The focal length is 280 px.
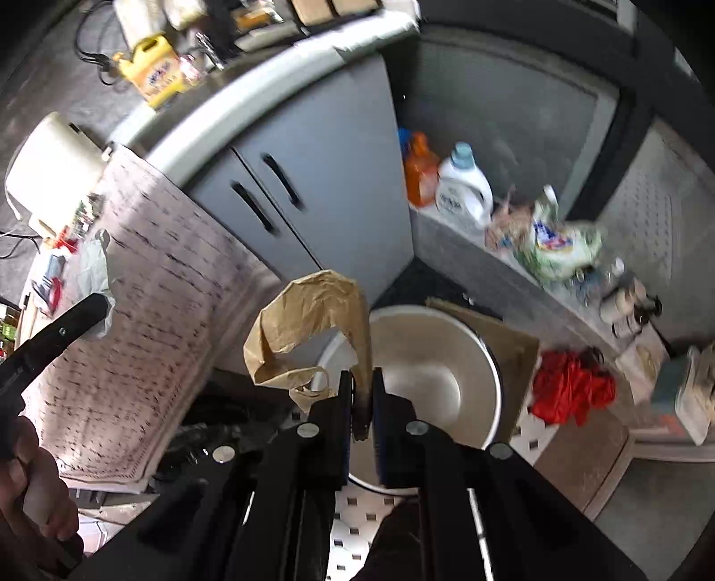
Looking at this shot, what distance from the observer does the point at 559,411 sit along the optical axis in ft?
2.197

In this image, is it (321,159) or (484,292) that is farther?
(484,292)

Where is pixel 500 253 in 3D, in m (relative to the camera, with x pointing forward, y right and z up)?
(0.689, 0.403, 0.149)

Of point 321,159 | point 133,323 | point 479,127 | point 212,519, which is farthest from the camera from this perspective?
point 479,127

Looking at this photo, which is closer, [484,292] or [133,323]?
[133,323]

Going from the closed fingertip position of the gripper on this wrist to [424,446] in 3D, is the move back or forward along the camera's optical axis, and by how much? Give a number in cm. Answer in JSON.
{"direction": "back", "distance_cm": 6.1}

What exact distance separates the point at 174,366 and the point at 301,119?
18.38 inches

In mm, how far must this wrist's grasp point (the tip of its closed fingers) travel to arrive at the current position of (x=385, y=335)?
259

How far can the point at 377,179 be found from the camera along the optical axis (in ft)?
1.946

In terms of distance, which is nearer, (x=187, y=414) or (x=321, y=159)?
(x=321, y=159)

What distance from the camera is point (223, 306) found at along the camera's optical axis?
0.435 metres

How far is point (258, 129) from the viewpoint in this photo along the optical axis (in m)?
0.310

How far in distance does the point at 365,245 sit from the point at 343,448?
69.8cm

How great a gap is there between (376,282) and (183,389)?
687 mm

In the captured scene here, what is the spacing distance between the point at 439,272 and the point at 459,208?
39.9 centimetres

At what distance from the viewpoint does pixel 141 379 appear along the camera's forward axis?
35.4 cm

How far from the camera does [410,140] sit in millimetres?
600

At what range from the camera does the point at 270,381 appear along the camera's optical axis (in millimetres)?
119

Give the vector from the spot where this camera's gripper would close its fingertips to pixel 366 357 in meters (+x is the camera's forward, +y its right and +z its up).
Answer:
(-0.016, 0.003, 0.015)

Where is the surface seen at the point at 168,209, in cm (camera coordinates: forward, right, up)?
(26.9, -23.8, 12.2)

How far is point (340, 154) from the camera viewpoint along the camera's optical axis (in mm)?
458

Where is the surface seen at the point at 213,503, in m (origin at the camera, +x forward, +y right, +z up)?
(0.045, -0.033, -0.046)

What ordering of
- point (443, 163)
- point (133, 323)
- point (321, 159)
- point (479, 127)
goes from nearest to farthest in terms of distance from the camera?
point (133, 323), point (321, 159), point (479, 127), point (443, 163)

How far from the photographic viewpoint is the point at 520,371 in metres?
0.586

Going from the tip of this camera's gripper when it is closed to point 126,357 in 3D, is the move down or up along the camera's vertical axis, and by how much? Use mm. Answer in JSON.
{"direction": "down", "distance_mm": 44}

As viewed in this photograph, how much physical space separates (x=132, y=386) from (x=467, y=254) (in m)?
0.918

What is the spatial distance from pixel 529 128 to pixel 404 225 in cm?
49.6
